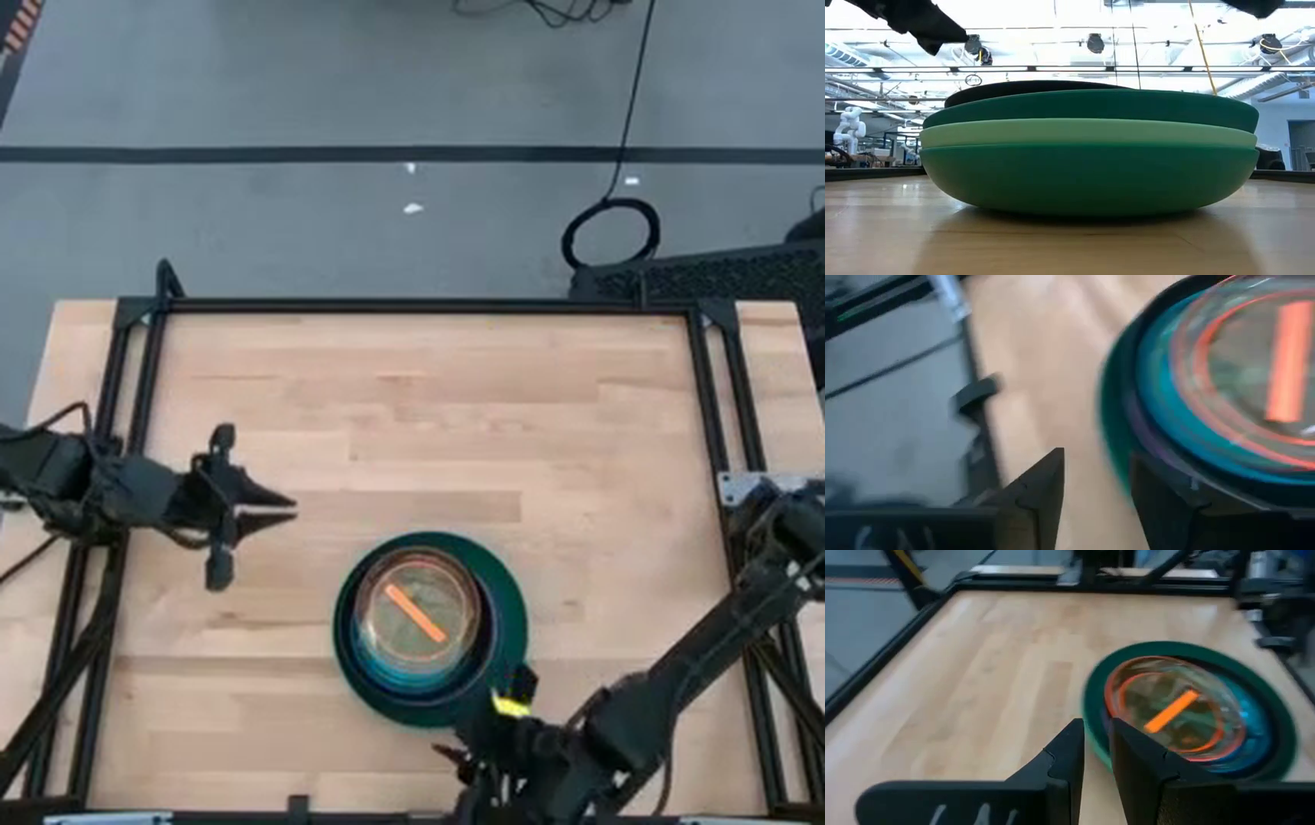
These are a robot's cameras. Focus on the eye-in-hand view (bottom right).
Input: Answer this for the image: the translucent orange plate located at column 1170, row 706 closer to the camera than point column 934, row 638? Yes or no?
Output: Yes.
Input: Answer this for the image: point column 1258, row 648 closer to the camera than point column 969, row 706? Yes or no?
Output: No.
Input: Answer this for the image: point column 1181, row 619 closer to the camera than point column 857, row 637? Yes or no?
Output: Yes.
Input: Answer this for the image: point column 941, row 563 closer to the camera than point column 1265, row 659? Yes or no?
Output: No.
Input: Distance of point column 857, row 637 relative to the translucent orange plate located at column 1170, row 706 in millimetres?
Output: Measured in 3D, the distance from the translucent orange plate located at column 1170, row 706 to point column 857, row 637 is 2716 mm.
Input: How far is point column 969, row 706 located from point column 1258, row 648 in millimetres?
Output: Straight-line distance, point column 969, row 706 to point column 1258, row 648: 540 mm.
